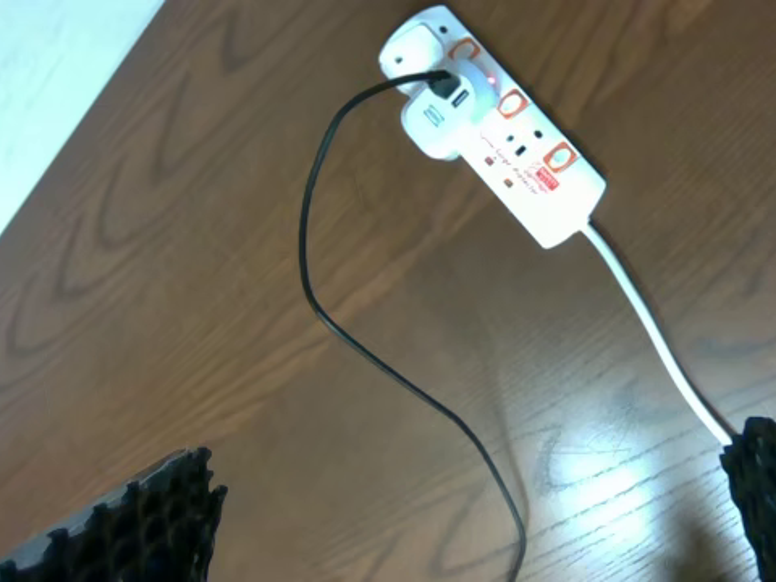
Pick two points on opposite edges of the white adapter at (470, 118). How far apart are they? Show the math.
Real span: about 20.7 cm
Endpoints: (392, 34), (576, 232)
Span in the image = sqrt((576 - 392)^2 + (232 - 34)^2) = 270 px
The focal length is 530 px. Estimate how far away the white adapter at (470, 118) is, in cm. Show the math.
Depth = focal length * real span / span in the image = 530 * 20.7 / 270 = 40.6 cm
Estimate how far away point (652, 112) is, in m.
0.385
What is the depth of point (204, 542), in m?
0.097
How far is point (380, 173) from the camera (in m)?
0.452
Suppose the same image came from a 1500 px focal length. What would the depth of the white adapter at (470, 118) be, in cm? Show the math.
Depth = focal length * real span / span in the image = 1500 * 20.7 / 270 = 115.0 cm
